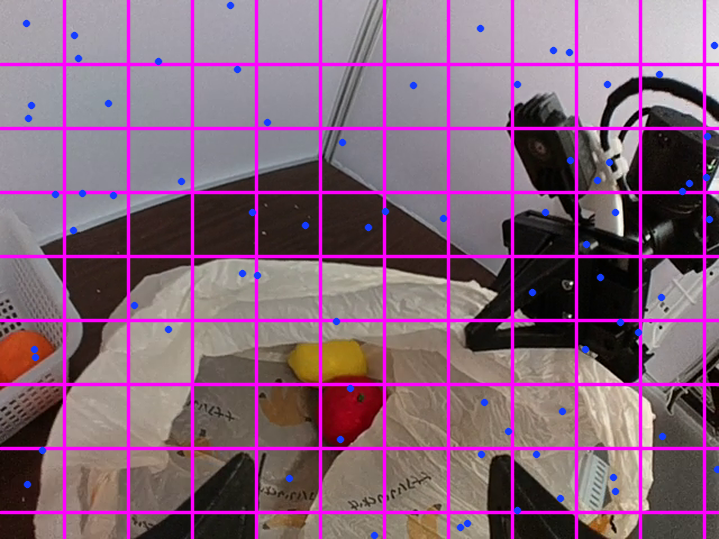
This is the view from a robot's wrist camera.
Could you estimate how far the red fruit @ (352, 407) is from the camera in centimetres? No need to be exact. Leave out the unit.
36
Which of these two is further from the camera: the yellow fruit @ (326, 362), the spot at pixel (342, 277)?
yellow fruit @ (326, 362)
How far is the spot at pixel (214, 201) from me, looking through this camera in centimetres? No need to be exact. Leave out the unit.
62
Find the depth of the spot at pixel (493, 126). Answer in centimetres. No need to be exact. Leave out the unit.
69
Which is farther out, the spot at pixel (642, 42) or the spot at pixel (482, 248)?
spot at pixel (482, 248)
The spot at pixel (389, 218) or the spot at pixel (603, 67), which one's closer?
spot at pixel (603, 67)
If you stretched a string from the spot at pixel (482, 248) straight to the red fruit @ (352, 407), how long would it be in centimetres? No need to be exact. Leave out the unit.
56
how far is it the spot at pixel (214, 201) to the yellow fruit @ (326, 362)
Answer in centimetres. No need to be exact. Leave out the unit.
39
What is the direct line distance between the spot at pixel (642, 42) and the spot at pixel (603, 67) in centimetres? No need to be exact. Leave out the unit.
10
